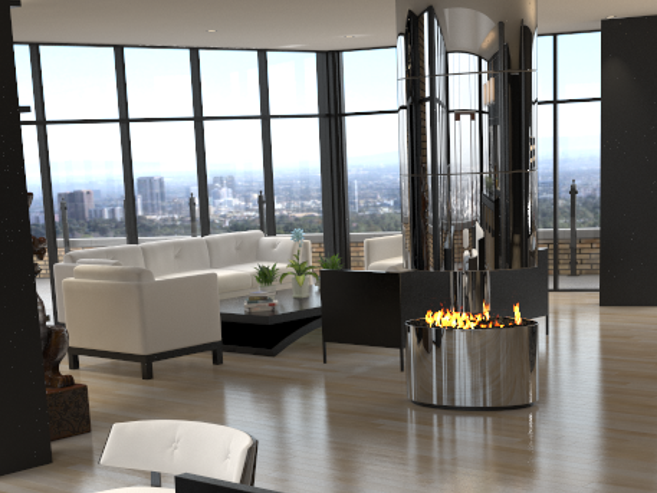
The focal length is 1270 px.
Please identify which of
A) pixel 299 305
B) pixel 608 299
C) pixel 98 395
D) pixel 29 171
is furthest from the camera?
pixel 608 299

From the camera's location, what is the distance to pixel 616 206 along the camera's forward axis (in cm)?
1266

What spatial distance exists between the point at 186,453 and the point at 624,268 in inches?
338

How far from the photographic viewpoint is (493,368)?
7990mm

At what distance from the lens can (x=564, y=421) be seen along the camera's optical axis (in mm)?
7641

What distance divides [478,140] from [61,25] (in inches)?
163

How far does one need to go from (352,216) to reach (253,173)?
59.8 inches

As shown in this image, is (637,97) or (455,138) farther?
(637,97)

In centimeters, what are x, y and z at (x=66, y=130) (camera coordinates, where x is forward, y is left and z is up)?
(1218, 247, 108)

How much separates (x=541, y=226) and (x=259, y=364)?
5082 millimetres

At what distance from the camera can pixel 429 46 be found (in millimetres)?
7975

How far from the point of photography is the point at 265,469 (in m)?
6.78

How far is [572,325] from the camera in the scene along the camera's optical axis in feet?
38.0

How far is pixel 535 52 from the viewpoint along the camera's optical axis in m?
7.97

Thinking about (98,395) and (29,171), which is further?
(29,171)

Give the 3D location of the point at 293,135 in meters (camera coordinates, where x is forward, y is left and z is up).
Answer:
(14.49, 0.39, 1.21)

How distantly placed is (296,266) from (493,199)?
3.95 m

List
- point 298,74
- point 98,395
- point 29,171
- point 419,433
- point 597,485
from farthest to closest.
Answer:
point 298,74
point 29,171
point 98,395
point 419,433
point 597,485

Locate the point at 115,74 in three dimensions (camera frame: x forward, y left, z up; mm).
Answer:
(12618, 2063, 1645)

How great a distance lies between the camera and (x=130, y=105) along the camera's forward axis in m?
12.7

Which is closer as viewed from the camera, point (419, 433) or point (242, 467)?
point (242, 467)

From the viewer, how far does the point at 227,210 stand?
13750mm

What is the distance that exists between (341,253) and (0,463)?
27.5 feet
